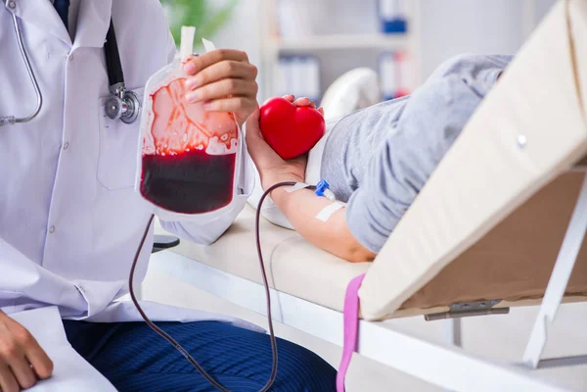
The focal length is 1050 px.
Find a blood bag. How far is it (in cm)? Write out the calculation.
Position in the image: (186, 147)
Endpoints: (182, 29), (198, 214)
Apparent span = √((198 − 182)² + (214 − 29)²) = 186 px
Real span ≈ 22.7 cm
Distance from the camera = focal length × real span / apparent span = 1050 × 22.7 / 186 = 128.1 cm
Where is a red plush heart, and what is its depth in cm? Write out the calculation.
Position in the image: (291, 127)
Endpoints: (261, 115), (319, 139)
Apparent span = √((319 − 261)² + (139 − 115)²) = 63 px
Real span ≈ 9.4 cm
Distance from the camera = focal length × real span / apparent span = 1050 × 9.4 / 63 = 156.7 cm
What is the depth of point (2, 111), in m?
1.337
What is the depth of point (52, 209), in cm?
135.7
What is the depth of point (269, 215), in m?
1.607
